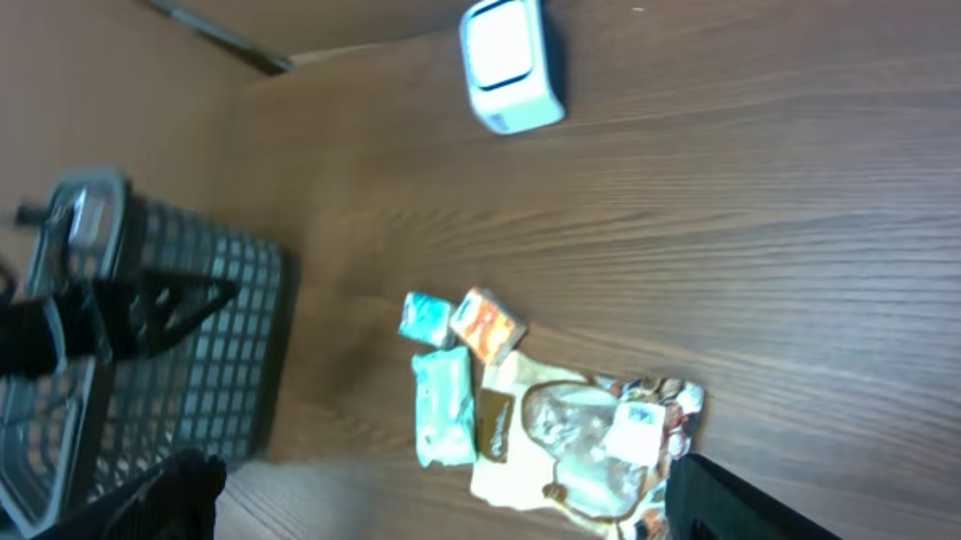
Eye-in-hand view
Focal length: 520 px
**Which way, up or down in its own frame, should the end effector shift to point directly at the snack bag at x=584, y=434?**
down

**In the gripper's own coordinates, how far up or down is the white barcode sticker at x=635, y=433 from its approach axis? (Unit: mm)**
down: 223 millimetres

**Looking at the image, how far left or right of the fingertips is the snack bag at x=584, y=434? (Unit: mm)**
right: 116 millimetres

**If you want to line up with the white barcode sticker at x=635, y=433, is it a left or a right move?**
right

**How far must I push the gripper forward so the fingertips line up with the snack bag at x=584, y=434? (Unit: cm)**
30.2 centimetres

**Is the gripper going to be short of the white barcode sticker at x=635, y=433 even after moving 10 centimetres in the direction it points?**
yes

